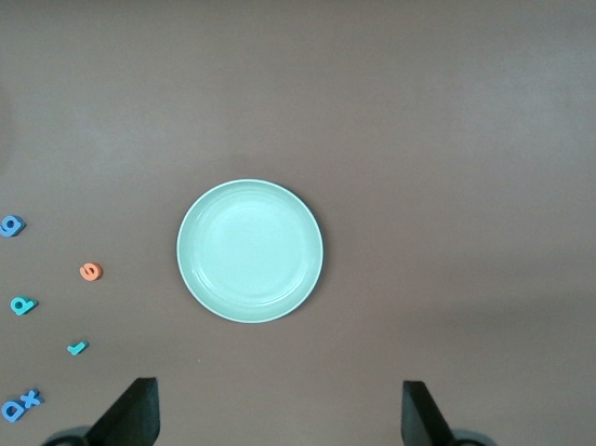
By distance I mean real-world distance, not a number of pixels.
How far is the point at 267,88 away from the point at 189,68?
108 mm

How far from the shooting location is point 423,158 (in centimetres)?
56.8

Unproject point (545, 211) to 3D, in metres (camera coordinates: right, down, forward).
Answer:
(0.343, -0.017, 0.566)

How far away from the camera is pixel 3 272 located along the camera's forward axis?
617mm

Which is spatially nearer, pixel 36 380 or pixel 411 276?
pixel 411 276

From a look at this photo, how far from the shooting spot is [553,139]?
55.6cm

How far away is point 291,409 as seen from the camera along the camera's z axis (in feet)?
2.02

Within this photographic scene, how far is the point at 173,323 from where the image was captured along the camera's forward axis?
2.008 feet

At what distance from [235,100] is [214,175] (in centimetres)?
10.4

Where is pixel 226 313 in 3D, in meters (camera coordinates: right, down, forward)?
(-0.100, 0.128, 0.586)

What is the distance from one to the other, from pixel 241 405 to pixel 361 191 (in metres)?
0.36

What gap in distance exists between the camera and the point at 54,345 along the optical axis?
62.6cm

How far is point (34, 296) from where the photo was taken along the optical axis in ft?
2.03

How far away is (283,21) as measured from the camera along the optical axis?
0.56 metres

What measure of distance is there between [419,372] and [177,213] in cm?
41.7

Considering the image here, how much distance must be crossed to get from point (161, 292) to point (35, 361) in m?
0.23

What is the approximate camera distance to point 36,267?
0.61m

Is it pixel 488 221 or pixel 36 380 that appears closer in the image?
pixel 488 221

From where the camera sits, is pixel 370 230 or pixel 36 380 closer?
pixel 370 230

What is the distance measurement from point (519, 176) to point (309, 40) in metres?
0.34

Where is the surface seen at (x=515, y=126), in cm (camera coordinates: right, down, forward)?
(29.3, -13.0, 55.7)
